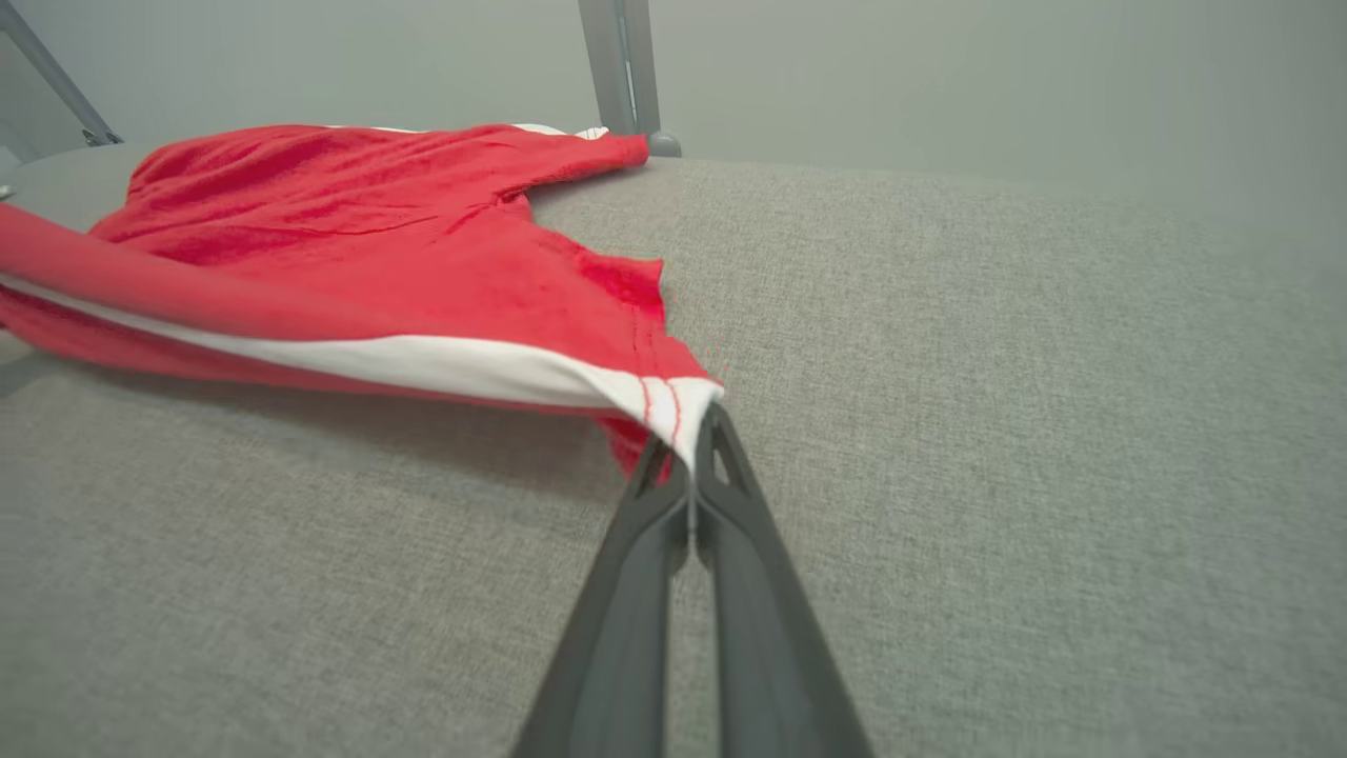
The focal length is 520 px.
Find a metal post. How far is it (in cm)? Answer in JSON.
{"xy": [621, 67], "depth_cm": 58.1}
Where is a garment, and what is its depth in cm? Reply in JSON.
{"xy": [347, 252], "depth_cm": 23.0}
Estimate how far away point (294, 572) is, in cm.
14.9
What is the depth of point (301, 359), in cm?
15.3
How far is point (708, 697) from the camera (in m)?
0.125
